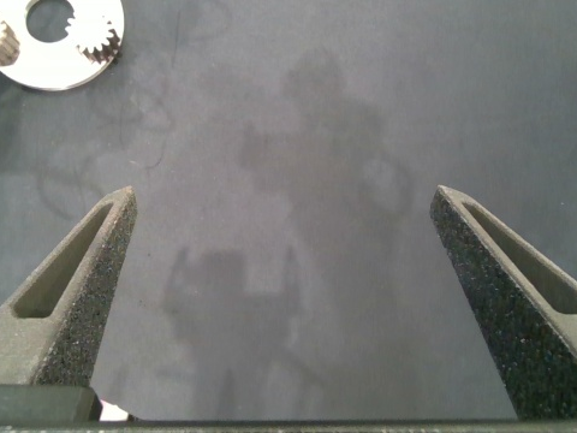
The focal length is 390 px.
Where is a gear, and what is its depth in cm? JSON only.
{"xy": [91, 31], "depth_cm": 35.8}
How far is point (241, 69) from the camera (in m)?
0.395
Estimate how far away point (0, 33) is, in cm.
35.2
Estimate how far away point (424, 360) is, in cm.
39.3
